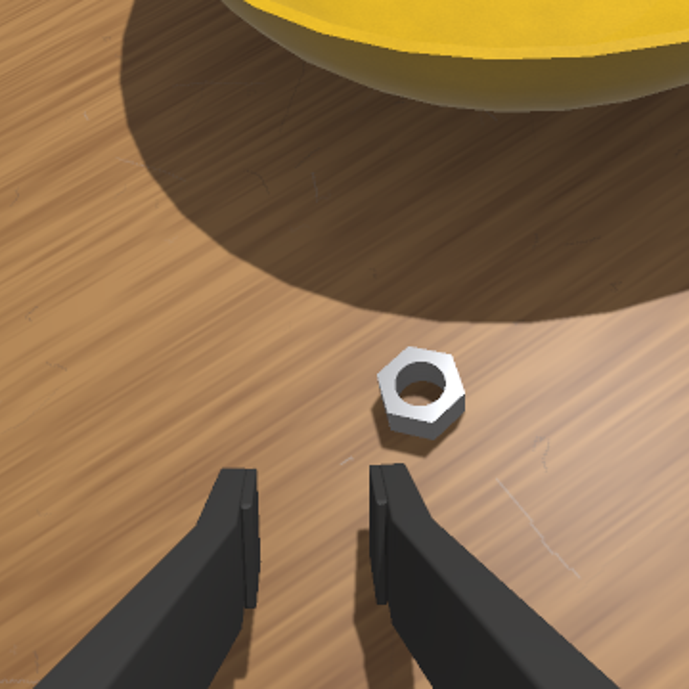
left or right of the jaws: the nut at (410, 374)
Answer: right
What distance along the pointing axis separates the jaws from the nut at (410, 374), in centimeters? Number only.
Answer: 2.4
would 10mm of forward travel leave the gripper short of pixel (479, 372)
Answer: yes
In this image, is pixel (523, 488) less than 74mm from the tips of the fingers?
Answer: yes
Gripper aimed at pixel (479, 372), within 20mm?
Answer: no
